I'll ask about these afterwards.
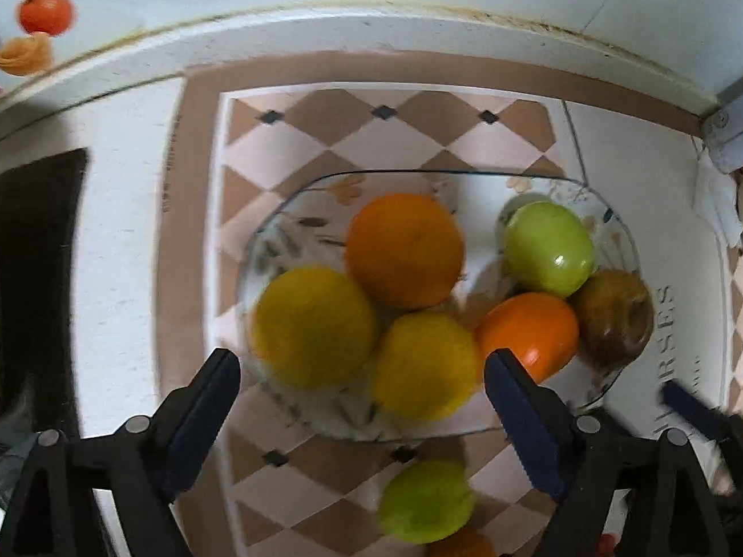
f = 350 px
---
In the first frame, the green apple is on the right.
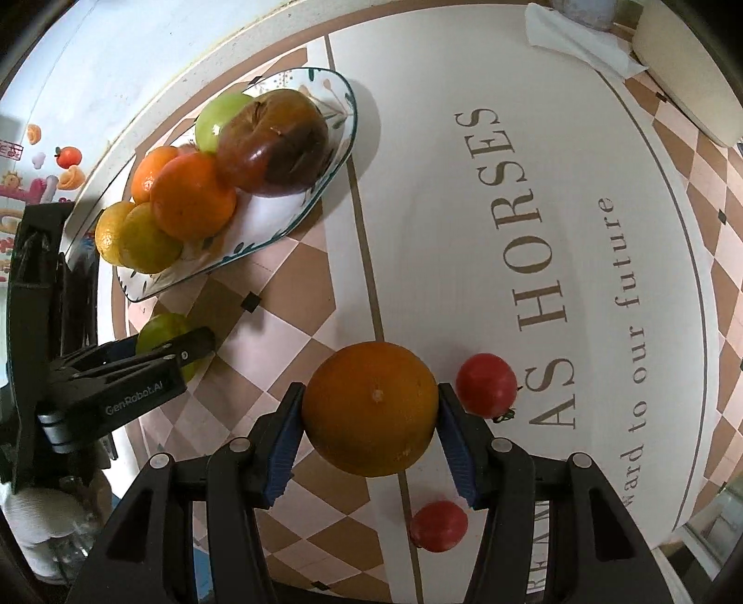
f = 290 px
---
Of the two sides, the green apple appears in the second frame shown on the left.
